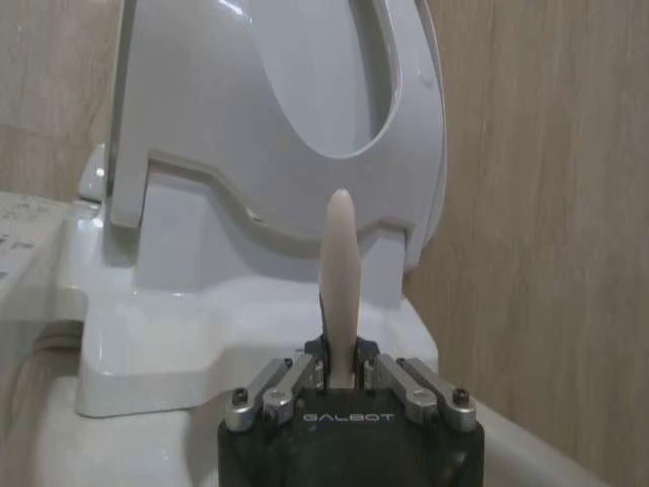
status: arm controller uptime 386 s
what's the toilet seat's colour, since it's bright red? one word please white
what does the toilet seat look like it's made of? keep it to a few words glossy white plastic
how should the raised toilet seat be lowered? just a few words slowly, by its edge
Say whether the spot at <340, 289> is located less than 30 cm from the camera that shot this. yep
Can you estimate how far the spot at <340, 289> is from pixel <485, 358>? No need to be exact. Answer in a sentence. The distance of pixel <485, 358> from the spot at <340, 289> is about 61 cm.
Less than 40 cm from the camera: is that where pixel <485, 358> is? nope
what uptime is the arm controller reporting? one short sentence the arm controller reports an uptime of 386 s.
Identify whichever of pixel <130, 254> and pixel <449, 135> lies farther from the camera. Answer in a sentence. Given pixel <130, 254> and pixel <449, 135>, the farther one from the lens is pixel <449, 135>.
